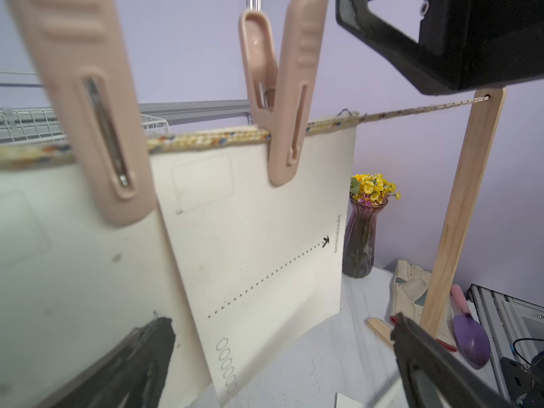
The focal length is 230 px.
<question>distance camera the surface at (90,304)
Roughly is fine.</question>
<answer>7 cm.</answer>
<question>Which lies at the greater depth: the surface at (324,237) or the surface at (61,108)?</question>
<answer>The surface at (324,237).</answer>
<question>Can you estimate how far the surface at (299,160) is from the surface at (90,304)? Roughly is fine.</question>
<answer>9 cm.</answer>
<question>Which is closer: the surface at (225,298), the surface at (318,251)?</question>
<answer>The surface at (225,298).</answer>
<question>Is the surface at (299,160) in front of the surface at (85,332), as seen from the camera? (Y/N)</question>
<answer>N.</answer>
